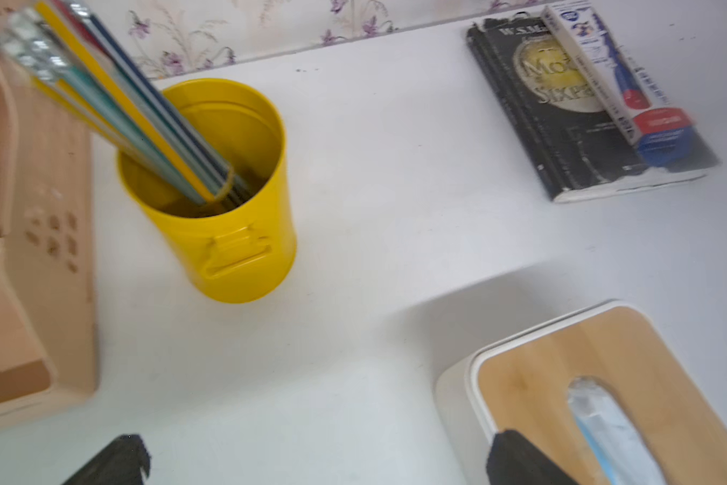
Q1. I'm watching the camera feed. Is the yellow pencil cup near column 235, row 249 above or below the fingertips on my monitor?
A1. above

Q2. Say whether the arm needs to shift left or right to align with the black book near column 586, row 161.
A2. right

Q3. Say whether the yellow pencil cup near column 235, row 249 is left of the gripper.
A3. yes

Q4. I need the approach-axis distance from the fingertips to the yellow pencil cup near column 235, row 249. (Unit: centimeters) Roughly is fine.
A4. 12

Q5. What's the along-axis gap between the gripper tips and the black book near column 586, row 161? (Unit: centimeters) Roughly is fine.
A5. 25

